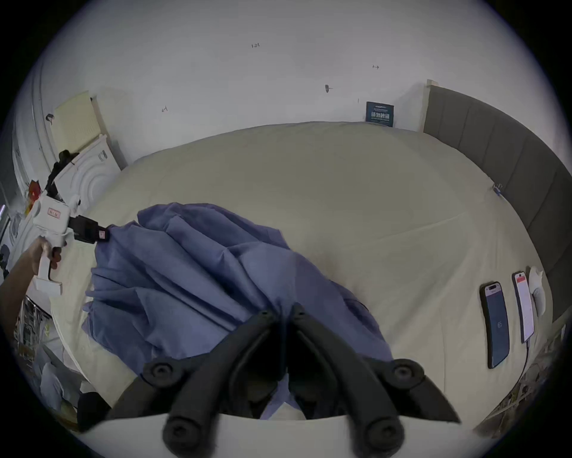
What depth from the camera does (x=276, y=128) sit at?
0.72 meters

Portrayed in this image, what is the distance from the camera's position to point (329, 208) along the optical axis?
287 millimetres

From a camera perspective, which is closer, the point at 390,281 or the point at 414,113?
the point at 390,281

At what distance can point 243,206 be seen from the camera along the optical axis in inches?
12.39

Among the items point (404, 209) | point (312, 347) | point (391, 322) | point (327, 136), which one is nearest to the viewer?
point (312, 347)

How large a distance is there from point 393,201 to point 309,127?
56.6 cm

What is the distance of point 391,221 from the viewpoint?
0.827 feet

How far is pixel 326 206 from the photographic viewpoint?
29.1 cm

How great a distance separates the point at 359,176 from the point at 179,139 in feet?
3.66

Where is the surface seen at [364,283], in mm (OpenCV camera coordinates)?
(99, 68, 192)

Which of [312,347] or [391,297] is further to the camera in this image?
[391,297]

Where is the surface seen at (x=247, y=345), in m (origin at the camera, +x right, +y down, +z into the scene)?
(-0.017, 0.050, 0.061)

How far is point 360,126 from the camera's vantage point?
2.166 ft

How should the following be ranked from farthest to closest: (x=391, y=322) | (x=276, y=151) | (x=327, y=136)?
1. (x=327, y=136)
2. (x=276, y=151)
3. (x=391, y=322)

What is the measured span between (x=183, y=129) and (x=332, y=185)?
3.412ft

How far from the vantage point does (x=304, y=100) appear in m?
0.72

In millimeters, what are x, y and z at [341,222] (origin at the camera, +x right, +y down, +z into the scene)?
(88, -11, 262)

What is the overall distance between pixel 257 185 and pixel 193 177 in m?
0.24

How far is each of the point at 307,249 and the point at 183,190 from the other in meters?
0.38

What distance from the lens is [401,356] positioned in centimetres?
12.5

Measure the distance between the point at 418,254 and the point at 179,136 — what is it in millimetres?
1278

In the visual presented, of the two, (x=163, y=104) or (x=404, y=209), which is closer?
(x=404, y=209)

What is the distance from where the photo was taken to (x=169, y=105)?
27.12 inches
